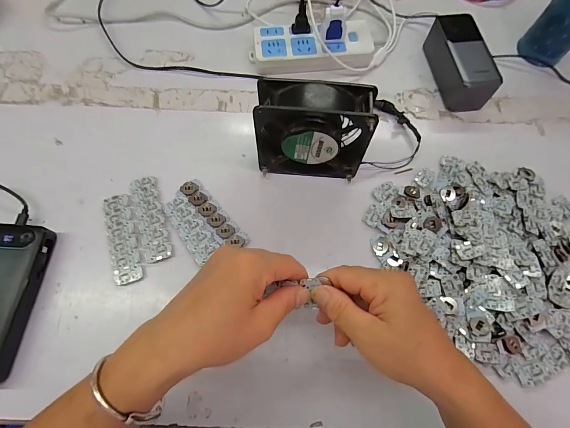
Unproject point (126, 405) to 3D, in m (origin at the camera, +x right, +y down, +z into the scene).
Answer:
(-0.099, 0.120, 0.201)

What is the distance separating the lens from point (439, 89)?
455 millimetres

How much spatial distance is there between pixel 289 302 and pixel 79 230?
0.920ft

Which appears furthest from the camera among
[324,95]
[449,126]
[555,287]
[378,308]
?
[449,126]

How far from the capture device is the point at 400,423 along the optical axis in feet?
1.01

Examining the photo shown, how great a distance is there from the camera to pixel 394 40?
482 millimetres

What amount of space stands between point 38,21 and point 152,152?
328mm

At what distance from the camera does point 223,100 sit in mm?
455

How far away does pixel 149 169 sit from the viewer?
405mm

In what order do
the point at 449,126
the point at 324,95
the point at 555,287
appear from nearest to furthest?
the point at 324,95 < the point at 555,287 < the point at 449,126

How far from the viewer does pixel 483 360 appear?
0.32 meters

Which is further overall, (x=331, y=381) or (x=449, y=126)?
(x=449, y=126)

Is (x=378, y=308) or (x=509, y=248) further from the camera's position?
(x=509, y=248)

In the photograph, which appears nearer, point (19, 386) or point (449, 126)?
point (19, 386)

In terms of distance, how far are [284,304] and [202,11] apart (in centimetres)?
49.8

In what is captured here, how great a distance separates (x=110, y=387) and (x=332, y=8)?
46.6cm

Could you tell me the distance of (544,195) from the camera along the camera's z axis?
39.2 cm

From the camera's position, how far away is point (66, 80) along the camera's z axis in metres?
0.46

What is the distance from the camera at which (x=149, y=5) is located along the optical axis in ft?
1.70

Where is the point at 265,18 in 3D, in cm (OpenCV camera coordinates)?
(-3.2, -30.9, 50.9)

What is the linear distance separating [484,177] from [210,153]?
34.6cm

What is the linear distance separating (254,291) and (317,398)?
0.548ft

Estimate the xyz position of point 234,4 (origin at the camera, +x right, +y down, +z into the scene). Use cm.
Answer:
(-8.2, -34.0, 52.2)
